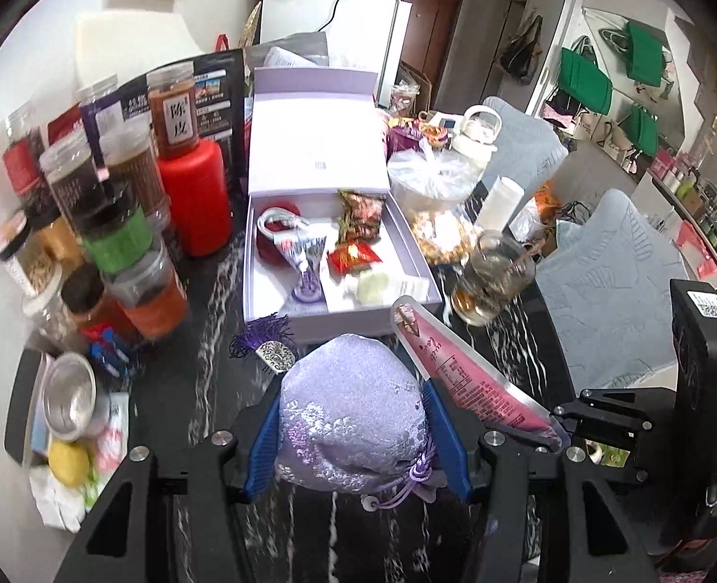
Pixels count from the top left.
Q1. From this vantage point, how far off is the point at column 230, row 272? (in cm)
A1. 38.1 cm

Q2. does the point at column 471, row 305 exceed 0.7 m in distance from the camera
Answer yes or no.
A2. no

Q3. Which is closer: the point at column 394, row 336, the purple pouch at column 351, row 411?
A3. the purple pouch at column 351, row 411

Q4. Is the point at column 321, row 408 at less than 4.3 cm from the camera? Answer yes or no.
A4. no

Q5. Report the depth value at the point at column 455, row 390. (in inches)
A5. 6.5 in

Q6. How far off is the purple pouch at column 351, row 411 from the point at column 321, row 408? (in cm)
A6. 1.0 cm

